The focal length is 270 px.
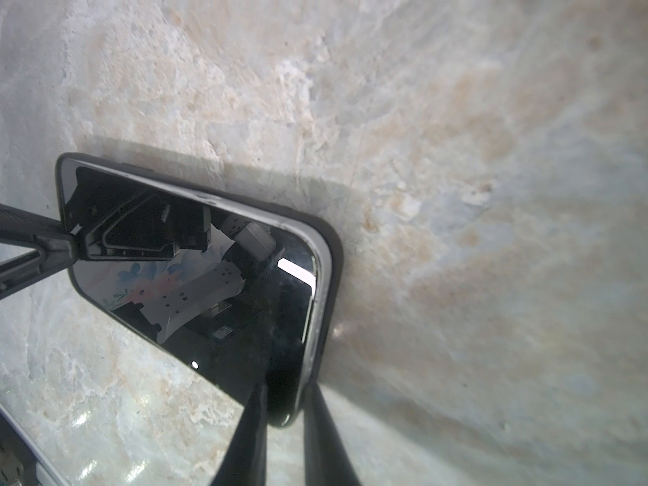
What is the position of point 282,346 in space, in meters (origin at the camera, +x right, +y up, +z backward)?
(-0.015, -0.034, -0.095)

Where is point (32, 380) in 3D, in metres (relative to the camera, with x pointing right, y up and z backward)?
(-0.249, -0.110, -0.198)

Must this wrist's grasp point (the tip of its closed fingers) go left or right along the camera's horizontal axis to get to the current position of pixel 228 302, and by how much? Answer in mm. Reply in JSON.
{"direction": "left", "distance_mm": 22}

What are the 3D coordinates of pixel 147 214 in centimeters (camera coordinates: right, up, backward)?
(-7.3, 1.1, -10.3)

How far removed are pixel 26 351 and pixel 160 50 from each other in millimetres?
257

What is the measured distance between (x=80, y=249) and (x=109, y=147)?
1.96 inches

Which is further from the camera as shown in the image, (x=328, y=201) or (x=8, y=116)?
(x=8, y=116)

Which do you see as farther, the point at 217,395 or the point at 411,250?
the point at 217,395

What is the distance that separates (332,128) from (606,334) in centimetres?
8.6

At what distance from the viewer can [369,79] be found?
8.2 cm

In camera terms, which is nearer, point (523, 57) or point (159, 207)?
point (523, 57)

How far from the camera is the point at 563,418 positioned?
0.083m

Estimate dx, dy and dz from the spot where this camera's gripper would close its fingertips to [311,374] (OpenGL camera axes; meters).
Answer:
(0.010, 0.008, -0.003)

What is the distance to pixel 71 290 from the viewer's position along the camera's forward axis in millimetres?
154

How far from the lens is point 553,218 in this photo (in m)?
0.076

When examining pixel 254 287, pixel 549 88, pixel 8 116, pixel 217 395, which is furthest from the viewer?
pixel 8 116

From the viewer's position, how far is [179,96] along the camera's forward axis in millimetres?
103

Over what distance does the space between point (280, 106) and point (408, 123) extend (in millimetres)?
41

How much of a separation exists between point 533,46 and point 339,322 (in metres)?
0.086

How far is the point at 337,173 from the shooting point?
0.090 m

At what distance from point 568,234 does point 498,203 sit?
16 millimetres

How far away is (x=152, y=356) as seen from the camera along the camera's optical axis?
0.137 m

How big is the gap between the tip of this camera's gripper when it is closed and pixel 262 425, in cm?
1.9

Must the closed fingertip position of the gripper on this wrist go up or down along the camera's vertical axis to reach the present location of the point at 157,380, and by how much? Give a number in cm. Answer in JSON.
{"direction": "down", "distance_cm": 2.1}

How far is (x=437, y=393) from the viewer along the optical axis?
93 millimetres

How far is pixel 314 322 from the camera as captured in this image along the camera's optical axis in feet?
0.293

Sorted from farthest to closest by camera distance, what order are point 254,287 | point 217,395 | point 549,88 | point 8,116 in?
1. point 8,116
2. point 217,395
3. point 254,287
4. point 549,88
